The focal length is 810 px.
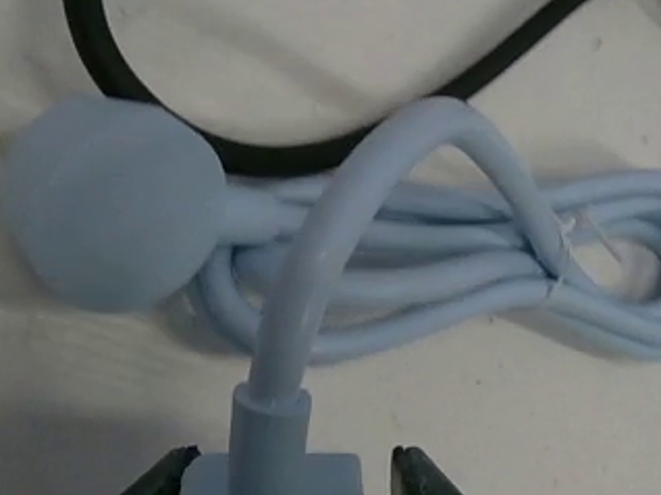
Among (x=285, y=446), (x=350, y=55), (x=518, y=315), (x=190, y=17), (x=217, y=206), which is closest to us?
(x=285, y=446)

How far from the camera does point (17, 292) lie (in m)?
0.159

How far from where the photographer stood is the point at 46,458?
16.0 centimetres

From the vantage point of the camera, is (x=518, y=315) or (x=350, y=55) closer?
(x=350, y=55)

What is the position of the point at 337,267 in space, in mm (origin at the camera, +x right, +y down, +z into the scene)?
(1, 3, 101)

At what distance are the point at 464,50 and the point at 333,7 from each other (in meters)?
0.041

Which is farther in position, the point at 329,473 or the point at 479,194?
the point at 479,194

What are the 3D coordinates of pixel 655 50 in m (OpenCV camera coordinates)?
(0.103, -0.062, 0.260)

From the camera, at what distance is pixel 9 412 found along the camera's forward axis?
0.157 meters

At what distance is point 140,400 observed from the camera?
0.171m

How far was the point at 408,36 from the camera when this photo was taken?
0.209 meters

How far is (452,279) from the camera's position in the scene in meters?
0.187

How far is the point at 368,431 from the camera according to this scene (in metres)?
0.201

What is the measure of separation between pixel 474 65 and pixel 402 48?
19 mm

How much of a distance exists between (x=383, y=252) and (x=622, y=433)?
0.114 m

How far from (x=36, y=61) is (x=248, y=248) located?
0.055 metres

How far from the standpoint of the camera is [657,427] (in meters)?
0.260

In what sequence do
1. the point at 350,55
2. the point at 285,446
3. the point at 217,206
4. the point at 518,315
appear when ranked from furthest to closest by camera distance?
the point at 518,315
the point at 350,55
the point at 217,206
the point at 285,446

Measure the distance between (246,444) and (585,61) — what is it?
184 millimetres

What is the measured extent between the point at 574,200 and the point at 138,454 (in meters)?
0.136

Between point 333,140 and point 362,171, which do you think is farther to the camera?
point 333,140

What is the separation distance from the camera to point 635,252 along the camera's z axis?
0.835ft

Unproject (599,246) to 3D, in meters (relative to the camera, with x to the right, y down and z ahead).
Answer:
(0.082, 0.000, 0.246)
